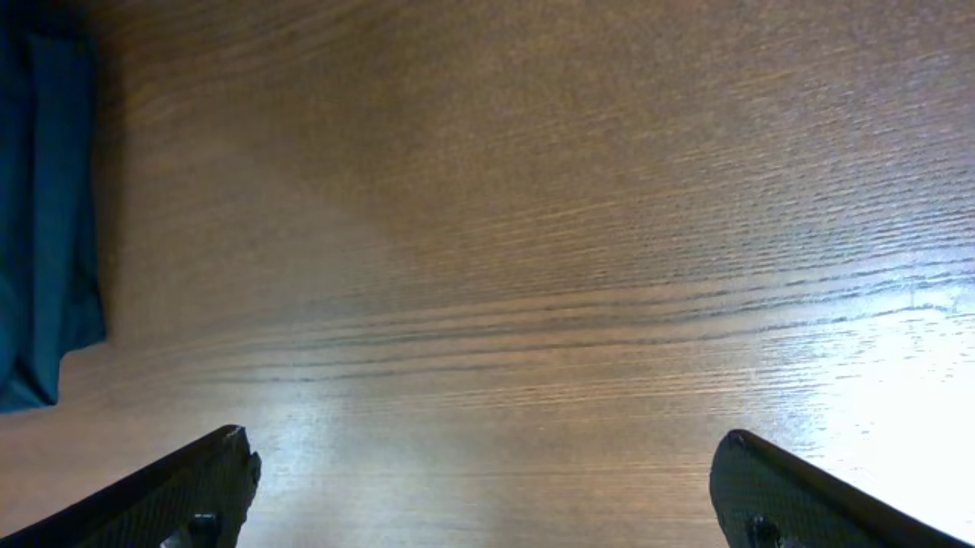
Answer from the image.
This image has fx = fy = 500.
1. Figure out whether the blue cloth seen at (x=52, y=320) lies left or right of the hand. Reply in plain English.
Easy: left.
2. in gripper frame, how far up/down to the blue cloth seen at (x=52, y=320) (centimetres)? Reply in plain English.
Move 7.7 cm down.
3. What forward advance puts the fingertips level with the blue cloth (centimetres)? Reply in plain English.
18.1 cm more.
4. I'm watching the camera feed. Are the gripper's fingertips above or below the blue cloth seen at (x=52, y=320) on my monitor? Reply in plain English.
In the image, the gripper's fingertips are below the blue cloth seen at (x=52, y=320).
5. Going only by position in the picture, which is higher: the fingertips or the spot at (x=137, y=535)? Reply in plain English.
The fingertips are higher in the picture.
